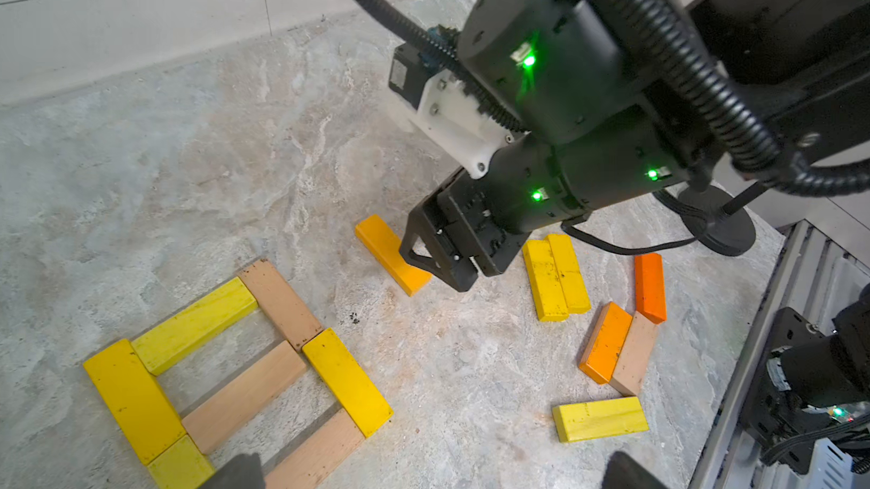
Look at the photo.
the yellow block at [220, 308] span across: 32 millimetres
